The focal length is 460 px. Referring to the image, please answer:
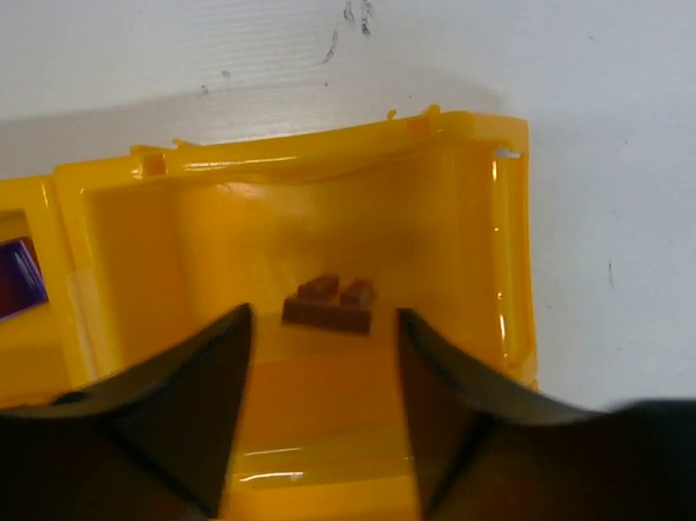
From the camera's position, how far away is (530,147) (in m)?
0.231

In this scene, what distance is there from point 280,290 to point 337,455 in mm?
92

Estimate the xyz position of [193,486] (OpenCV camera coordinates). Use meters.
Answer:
(-0.032, 0.047, 0.093)

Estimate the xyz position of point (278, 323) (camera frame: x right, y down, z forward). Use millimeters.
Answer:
(-37, 33, 238)

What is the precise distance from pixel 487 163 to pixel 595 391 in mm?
157

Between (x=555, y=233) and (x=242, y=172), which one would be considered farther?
(x=555, y=233)

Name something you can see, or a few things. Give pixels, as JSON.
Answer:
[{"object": "dark orange-brown lego", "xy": [332, 304]}]

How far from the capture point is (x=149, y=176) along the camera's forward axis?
5.90 inches

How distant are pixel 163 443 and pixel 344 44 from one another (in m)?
0.198

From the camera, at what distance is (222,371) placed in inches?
4.42

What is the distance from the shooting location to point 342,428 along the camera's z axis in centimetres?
17.3

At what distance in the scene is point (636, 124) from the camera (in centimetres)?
23.2

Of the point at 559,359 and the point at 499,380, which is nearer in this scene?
the point at 499,380

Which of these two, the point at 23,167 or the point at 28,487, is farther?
the point at 23,167

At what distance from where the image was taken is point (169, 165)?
0.150 m

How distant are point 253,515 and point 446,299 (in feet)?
0.546

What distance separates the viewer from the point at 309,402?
0.647 feet

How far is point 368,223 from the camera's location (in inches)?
9.10
